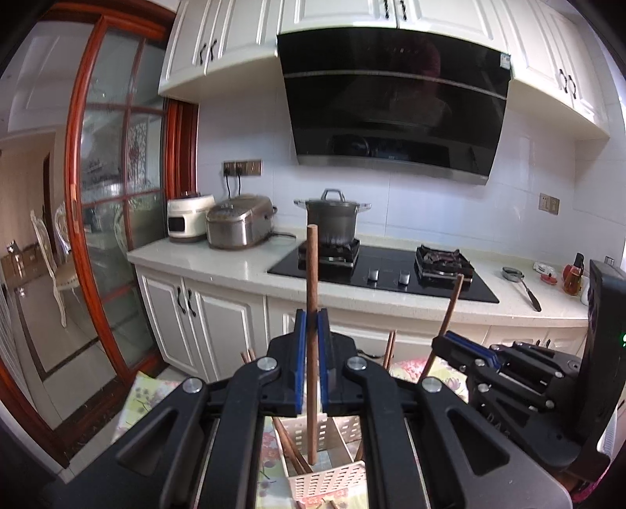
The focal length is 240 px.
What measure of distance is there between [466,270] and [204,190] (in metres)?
1.478

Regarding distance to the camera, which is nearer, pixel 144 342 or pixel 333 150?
pixel 333 150

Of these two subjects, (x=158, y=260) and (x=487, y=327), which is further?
(x=158, y=260)

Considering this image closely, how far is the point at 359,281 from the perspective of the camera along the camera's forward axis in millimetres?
760

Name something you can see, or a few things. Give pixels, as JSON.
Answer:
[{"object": "white slotted basket", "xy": [329, 480]}]

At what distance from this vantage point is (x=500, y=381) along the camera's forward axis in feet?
0.316

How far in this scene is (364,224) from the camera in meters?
1.182

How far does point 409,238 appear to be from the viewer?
1.141 meters

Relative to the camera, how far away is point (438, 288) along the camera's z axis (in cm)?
71.5

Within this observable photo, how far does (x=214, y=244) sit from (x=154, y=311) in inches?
19.76

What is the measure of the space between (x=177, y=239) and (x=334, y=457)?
115.8 cm

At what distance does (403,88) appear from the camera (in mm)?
695

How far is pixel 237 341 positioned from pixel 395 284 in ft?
2.089

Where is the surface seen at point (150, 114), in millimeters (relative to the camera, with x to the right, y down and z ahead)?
(-959, -850, 1004)

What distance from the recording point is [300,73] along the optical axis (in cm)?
74.2

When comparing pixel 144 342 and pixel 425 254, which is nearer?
pixel 425 254

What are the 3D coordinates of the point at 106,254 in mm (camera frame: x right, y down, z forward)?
(-1090, -16, 938)

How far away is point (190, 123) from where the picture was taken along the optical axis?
121.9cm
